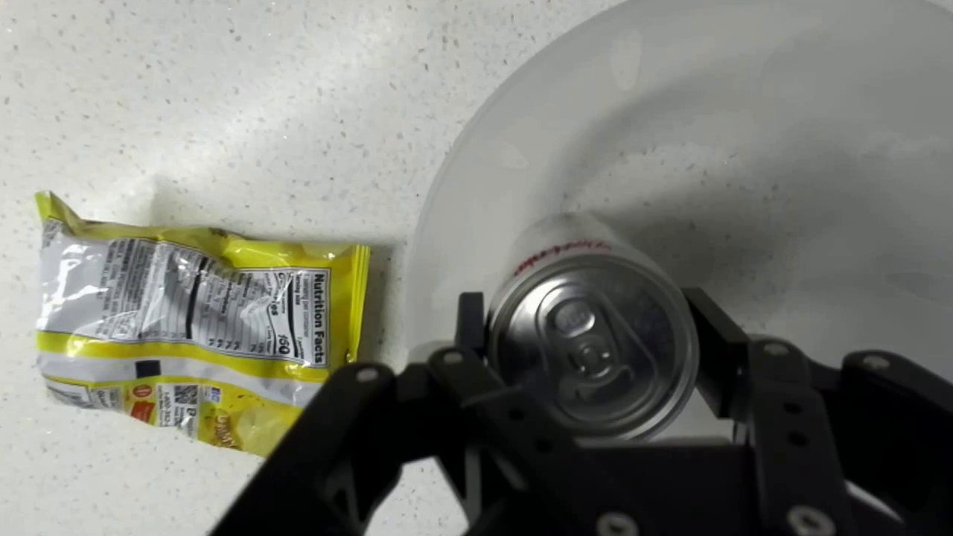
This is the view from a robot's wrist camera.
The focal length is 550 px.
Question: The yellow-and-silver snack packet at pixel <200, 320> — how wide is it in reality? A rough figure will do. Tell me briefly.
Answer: 9cm wide.

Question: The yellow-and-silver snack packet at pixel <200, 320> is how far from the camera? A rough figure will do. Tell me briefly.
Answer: Approximately 24cm.

